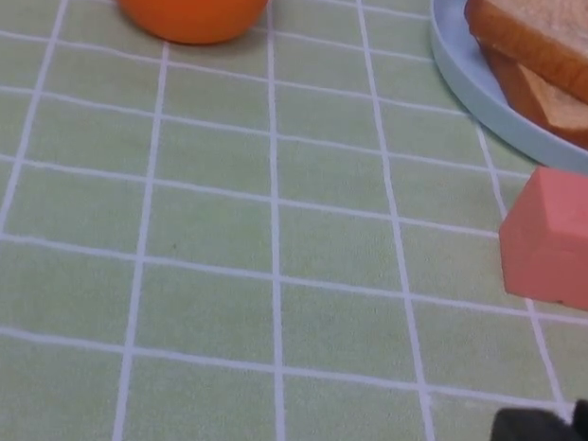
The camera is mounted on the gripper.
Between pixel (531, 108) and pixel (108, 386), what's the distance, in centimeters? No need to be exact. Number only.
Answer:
23
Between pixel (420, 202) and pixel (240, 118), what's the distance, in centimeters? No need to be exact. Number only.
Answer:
8
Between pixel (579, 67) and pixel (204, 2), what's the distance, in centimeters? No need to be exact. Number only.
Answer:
16
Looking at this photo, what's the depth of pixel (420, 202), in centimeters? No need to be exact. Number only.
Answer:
34
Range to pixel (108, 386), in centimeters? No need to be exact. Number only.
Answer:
24
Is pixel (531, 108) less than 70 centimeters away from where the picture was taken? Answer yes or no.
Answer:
yes
